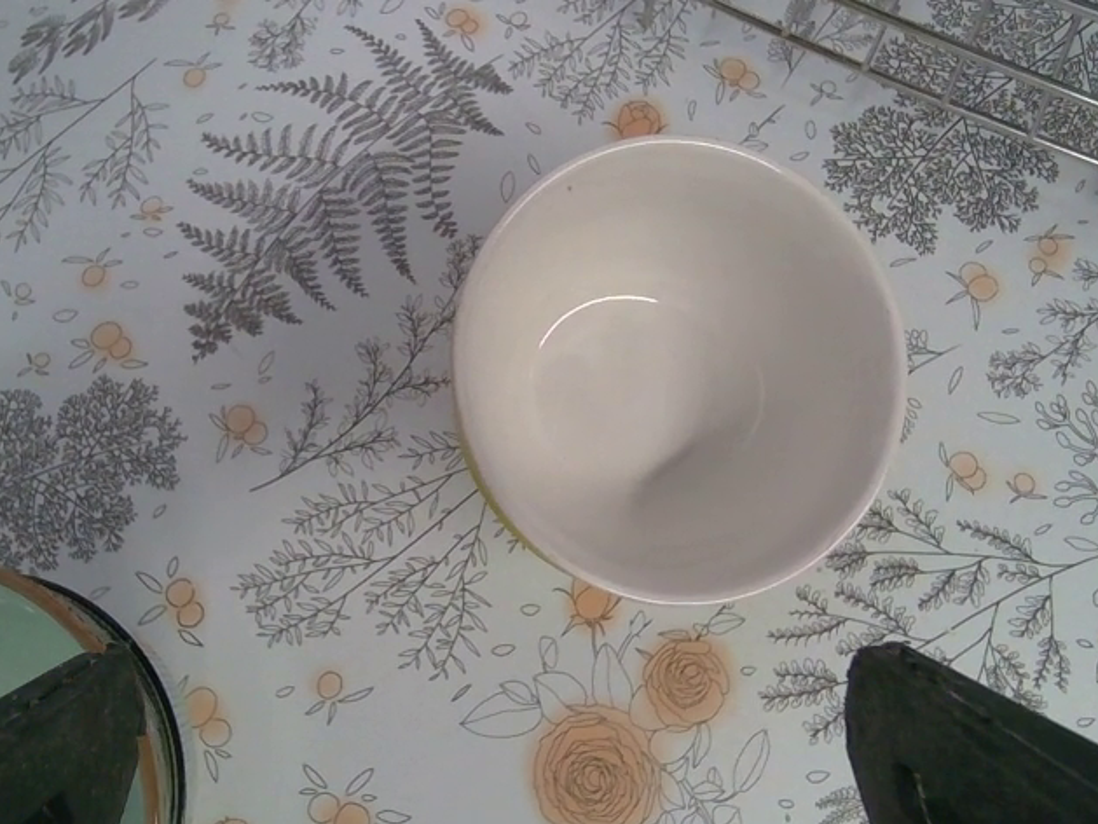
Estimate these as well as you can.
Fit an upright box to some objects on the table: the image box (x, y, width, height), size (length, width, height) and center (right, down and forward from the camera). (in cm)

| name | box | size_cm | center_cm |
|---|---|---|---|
| white bowl | [452, 138, 454, 466] | [11.1, 10.8, 8.5] | [3.1, -0.4, 22.2] |

